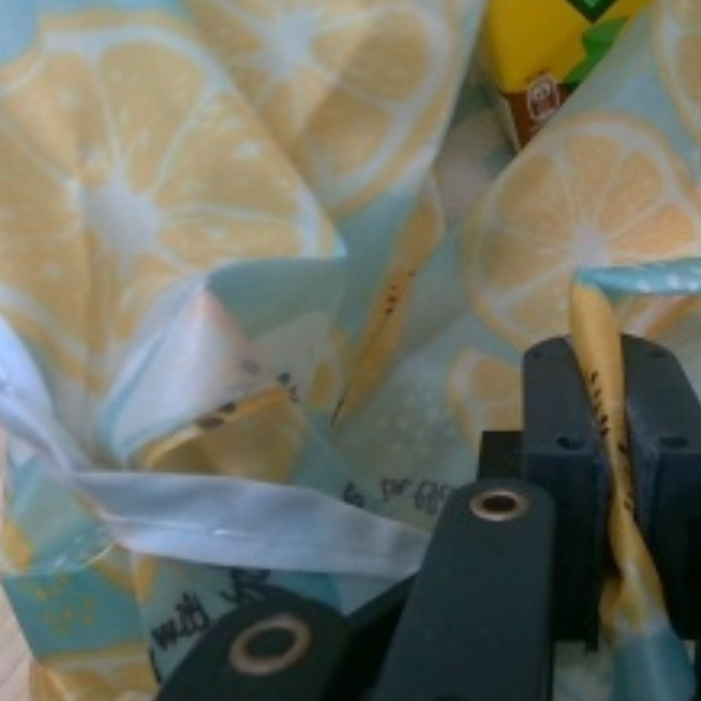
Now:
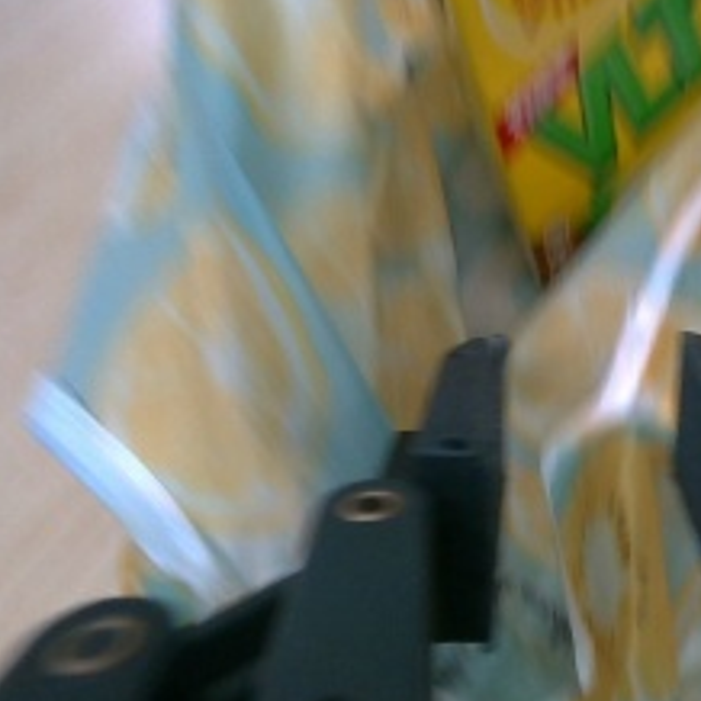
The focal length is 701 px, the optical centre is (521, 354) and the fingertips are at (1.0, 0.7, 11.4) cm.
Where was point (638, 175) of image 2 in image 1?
[645, 8]
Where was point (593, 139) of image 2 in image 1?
out of view
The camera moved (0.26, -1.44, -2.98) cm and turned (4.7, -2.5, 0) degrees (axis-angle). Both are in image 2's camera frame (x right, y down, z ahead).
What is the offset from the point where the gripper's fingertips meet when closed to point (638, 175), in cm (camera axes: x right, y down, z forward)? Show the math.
In image 1: (645, 8)
Lens distortion: small
Corrected for the turn = (645, 8) rotated by (-4.7, 2.5, 0) degrees = (672, 74)
Disparity in y = 74 − 175 = -101 px
Pixels from centre = 74 − 354 = -280 px
Depth = (focal length × move down − pixels from centre × move ahead) ÷ disparity = (701 × (-1.44) − (-280) × (-2.98)) ÷ (-101) = (-1009.44 − 834.4) ÷ (-101) = -1843.84 ÷ (-101) = 18.3 cm
Right of the camera = (x − centre x) × depth ÷ focal length = (638 − 521) × 18.3 ÷ 701 = 3.1 cm
Down from the camera = (y − centre y) × depth ÷ focal length = (175 − 354) × 18.3 ÷ 701 = -4.7 cm
Offset = (right, down, depth) − fingertips = (3.1, -4.7, 18.3) − (1.0, 0.7, 11.4) = (2.1, -5.4, 6.9) cm
Would closing now pinch that exact spot? no
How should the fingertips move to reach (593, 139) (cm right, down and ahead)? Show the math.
In image 1: out of view, so can't triangulate
Estimated depth ≈ 17.0 cm
Right of the camera = (x − centre x) × depth ÷ focal length = (593 − 521) × 17.0 ÷ 701 = 1.7 cm
Down from the camera = (y − centre y) × depth ÷ focal length = (139 − 354) × 17.0 ÷ 701 = -5.2 cm
Offset = (right, down, depth) − fingertips = (1.7, -5.2, 17.0) − (1.0, 0.7, 11.4) = (0.7, -5.9, 5.6) cm
Would closing now pinch that exact spot? no
